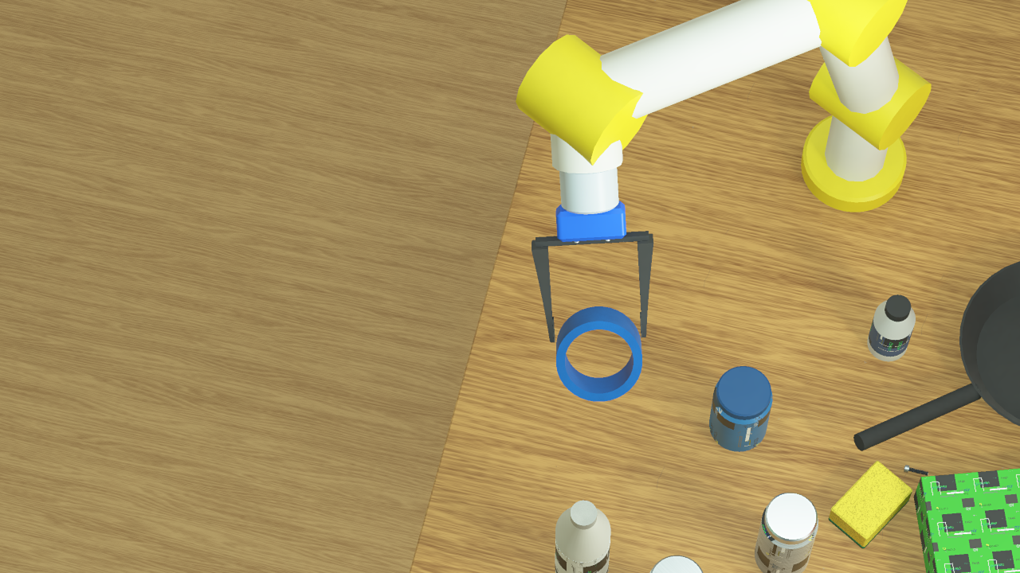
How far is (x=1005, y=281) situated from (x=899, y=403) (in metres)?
0.20

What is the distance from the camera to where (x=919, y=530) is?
2.99 meters

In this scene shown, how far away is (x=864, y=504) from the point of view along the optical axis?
9.765 ft

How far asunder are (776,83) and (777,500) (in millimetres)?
642

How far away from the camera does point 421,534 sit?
118.39 inches

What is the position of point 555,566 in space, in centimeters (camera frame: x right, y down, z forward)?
(5.4, 32.9, 295.5)

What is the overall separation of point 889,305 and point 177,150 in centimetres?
136.5

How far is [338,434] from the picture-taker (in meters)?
3.73

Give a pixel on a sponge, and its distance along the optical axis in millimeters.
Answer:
[870, 504], 2976 millimeters

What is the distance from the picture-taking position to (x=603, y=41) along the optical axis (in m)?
3.30

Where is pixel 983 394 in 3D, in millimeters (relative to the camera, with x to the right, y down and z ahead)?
(571, 130, 3034)

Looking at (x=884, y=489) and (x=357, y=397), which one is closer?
(x=884, y=489)

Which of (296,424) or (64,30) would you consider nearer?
(296,424)

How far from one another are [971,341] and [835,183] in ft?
0.86

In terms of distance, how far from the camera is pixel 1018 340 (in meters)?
3.10

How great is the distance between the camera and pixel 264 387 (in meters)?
3.76

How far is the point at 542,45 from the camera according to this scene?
4007mm
